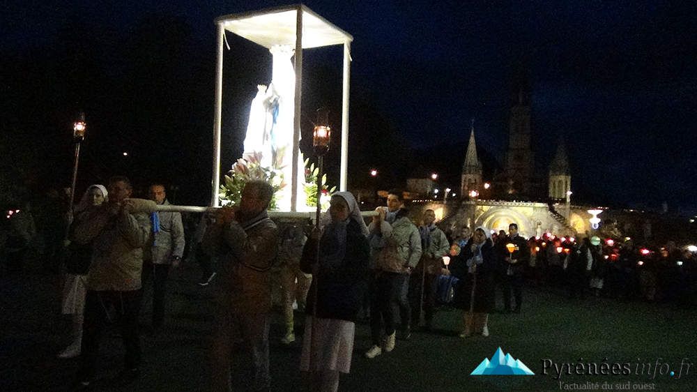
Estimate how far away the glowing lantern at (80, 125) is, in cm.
821.1
